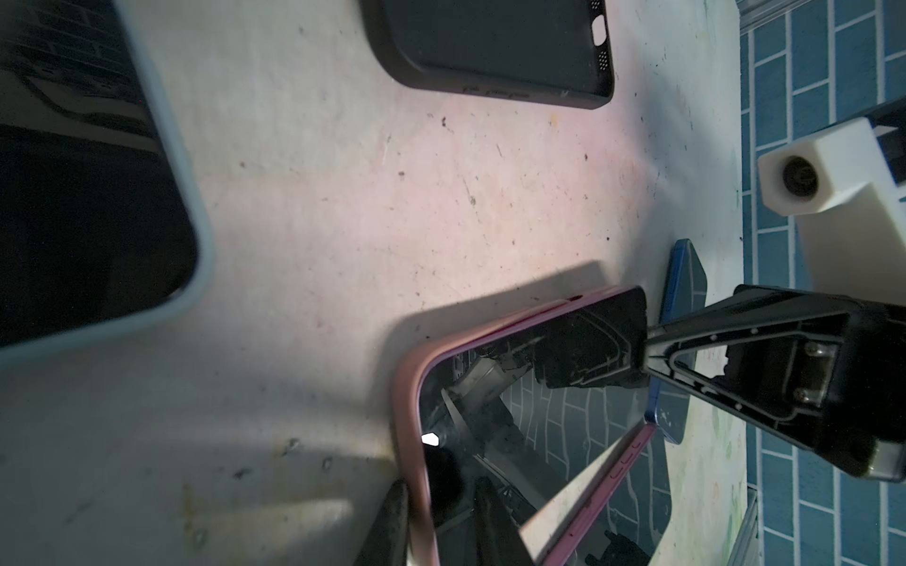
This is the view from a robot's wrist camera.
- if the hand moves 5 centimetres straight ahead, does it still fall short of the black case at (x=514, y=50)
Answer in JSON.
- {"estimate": true}
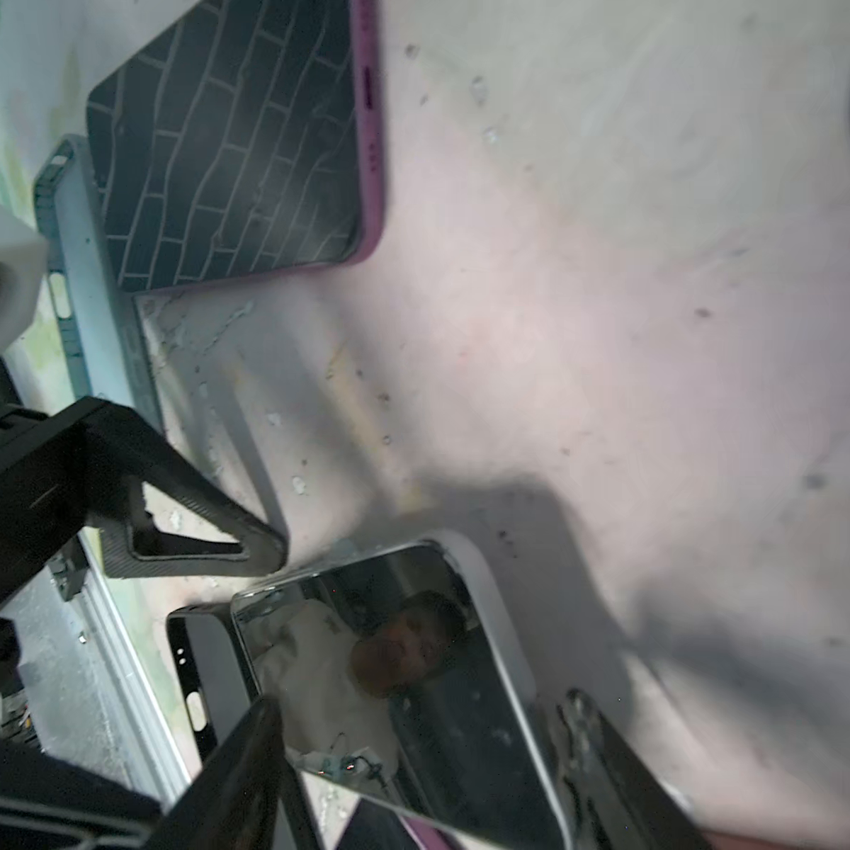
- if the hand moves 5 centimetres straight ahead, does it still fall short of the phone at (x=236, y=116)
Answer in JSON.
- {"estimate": true}
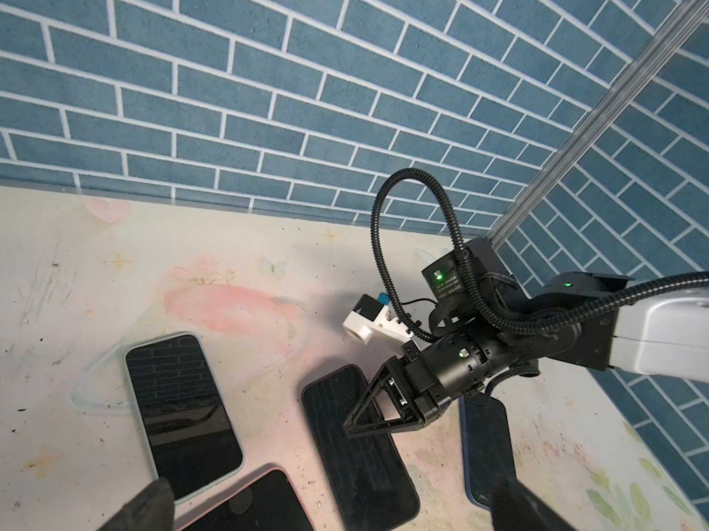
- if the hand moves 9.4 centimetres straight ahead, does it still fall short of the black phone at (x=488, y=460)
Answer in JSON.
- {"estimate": true}
